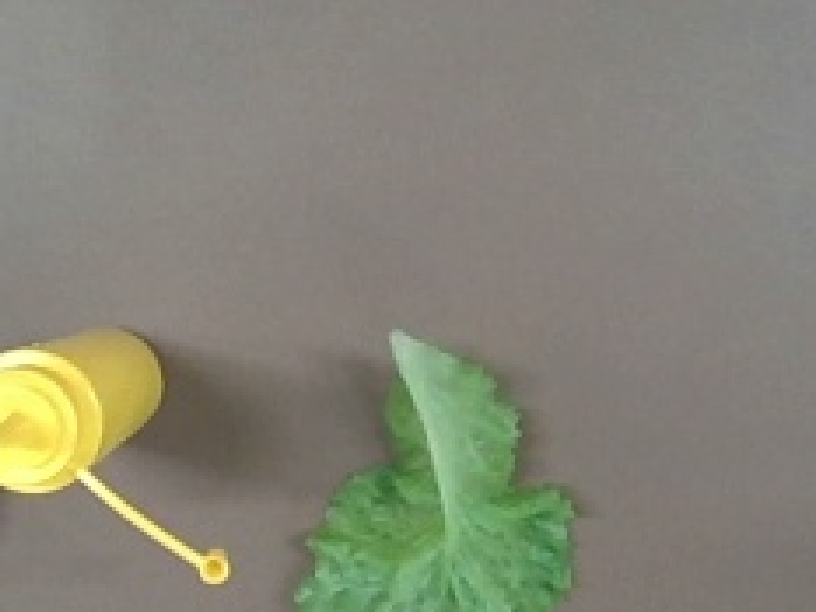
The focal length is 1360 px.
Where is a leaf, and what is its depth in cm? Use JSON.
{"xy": [439, 578], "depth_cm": 57.3}
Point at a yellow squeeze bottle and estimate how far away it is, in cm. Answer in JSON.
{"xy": [50, 407], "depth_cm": 42.9}
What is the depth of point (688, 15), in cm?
54.4
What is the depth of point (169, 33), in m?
0.550
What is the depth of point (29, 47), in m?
0.552
